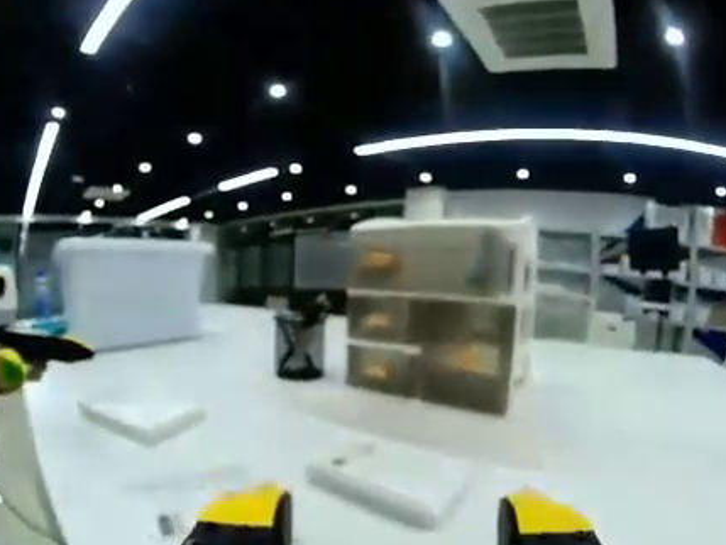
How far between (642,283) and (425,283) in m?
4.872

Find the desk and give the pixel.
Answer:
[716, 488]

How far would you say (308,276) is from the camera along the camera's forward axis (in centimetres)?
41.1

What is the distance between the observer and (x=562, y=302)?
185.6 centimetres

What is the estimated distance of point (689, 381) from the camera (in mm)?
475

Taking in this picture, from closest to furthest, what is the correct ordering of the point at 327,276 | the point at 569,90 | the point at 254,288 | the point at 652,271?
the point at 327,276 < the point at 652,271 < the point at 569,90 < the point at 254,288

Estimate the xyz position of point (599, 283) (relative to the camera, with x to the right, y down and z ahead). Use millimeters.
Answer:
(3240, 40, 4175)

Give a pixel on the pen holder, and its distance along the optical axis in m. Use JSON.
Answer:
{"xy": [300, 344], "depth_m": 0.539}

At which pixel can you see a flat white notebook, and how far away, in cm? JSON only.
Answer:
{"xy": [390, 484], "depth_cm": 22.0}

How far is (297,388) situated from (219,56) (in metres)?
3.323

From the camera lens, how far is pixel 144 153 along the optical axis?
14.350 feet

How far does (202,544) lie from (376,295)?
401 millimetres

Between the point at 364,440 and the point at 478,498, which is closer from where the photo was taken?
the point at 478,498

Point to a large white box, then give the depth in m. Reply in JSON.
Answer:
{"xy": [129, 291], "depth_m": 0.690}

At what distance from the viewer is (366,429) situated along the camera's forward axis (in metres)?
0.354

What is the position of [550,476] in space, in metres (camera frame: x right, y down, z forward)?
(0.157, 0.168, 0.235)

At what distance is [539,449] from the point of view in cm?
28.9

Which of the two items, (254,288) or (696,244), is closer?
(696,244)

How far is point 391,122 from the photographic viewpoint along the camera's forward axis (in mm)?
3877

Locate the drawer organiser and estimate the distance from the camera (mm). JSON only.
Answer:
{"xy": [437, 334], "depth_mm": 414}

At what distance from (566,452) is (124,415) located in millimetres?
462

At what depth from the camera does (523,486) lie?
225 millimetres
